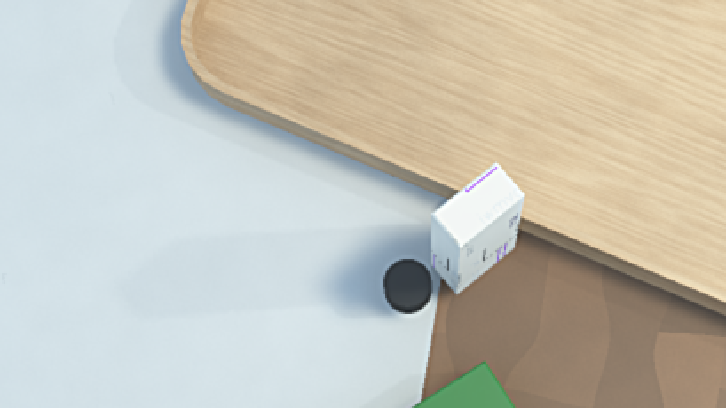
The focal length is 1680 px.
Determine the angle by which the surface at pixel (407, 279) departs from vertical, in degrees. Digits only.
90

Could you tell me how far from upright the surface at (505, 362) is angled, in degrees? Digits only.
90

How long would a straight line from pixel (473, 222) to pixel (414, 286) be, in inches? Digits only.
2.8

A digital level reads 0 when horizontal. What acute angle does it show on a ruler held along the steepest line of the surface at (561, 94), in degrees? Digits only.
0

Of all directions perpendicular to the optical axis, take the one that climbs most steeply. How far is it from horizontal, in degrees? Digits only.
15

